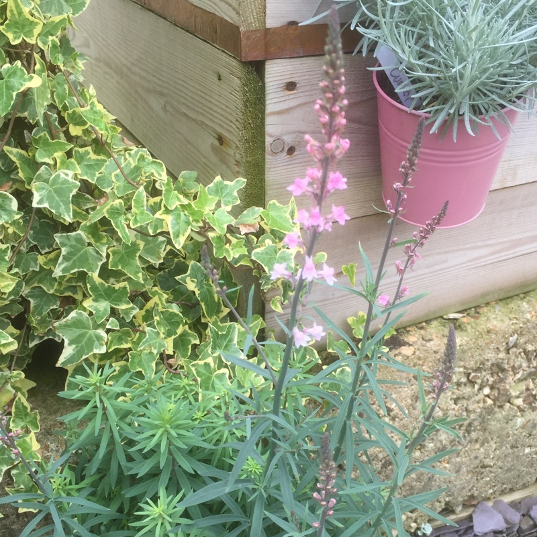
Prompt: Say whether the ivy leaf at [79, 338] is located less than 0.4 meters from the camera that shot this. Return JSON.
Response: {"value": false}

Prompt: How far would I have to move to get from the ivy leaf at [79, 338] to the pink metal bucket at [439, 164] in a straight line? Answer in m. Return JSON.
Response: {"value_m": 0.443}

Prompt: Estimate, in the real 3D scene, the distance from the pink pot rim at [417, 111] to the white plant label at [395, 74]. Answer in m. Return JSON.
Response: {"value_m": 0.062}

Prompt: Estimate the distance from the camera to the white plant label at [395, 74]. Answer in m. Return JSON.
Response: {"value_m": 0.827}

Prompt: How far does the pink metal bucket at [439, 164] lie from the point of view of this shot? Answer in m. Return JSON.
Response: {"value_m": 0.833}

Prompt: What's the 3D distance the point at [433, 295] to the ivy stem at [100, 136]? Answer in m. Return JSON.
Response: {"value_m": 0.519}

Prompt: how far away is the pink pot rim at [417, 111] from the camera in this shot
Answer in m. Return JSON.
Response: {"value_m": 0.788}

